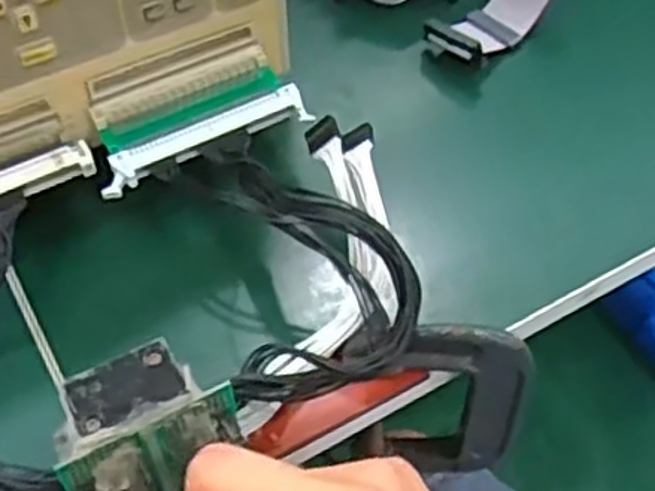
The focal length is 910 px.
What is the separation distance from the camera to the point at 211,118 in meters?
0.462

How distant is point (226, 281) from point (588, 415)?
0.864 m

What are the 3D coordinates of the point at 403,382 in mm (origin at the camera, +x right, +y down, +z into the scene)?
(34, 62, 410)

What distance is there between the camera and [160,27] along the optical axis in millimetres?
446

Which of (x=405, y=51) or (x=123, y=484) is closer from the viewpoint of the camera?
(x=123, y=484)

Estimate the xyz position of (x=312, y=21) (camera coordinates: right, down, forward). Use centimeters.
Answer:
(-0.9, -14.3, 58.2)

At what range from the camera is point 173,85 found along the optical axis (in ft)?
1.548

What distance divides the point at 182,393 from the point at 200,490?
0.128 ft

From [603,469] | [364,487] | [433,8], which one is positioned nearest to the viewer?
[364,487]

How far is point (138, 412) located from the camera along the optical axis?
0.320 m

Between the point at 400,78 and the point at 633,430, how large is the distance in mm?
769

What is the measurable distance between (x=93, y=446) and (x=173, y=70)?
0.221 meters

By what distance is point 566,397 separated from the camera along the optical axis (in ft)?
3.931

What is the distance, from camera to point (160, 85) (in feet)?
1.538

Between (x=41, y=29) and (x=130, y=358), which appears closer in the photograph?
(x=130, y=358)

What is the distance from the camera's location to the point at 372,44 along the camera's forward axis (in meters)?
0.588

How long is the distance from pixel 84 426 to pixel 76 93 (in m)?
0.192

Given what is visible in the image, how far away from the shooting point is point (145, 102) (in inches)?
18.36

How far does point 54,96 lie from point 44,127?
1.7 cm

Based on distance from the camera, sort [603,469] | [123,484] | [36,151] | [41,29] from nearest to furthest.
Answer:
[123,484], [41,29], [36,151], [603,469]

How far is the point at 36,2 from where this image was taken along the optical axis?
1.316ft

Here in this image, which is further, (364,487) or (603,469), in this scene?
(603,469)

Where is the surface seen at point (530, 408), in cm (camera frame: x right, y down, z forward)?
(26.8, 21.5, 119.0)
